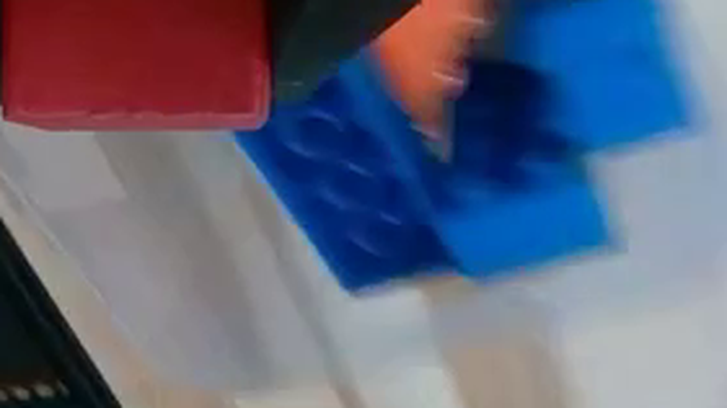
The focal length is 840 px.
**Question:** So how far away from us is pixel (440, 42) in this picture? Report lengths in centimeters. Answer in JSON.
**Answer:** {"value_cm": 17.0}

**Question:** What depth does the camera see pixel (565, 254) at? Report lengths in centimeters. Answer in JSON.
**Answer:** {"value_cm": 18.5}

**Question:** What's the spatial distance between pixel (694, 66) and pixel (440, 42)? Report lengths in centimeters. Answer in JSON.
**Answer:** {"value_cm": 8.9}

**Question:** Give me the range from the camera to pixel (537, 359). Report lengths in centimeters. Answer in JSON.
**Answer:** {"value_cm": 29.4}

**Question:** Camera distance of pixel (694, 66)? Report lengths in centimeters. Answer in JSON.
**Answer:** {"value_cm": 22.8}

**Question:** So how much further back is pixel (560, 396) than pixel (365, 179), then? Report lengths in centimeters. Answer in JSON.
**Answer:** {"value_cm": 11.0}

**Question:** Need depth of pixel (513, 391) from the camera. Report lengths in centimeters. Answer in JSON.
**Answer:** {"value_cm": 30.3}

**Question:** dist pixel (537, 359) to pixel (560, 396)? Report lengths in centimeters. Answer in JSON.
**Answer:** {"value_cm": 1.8}

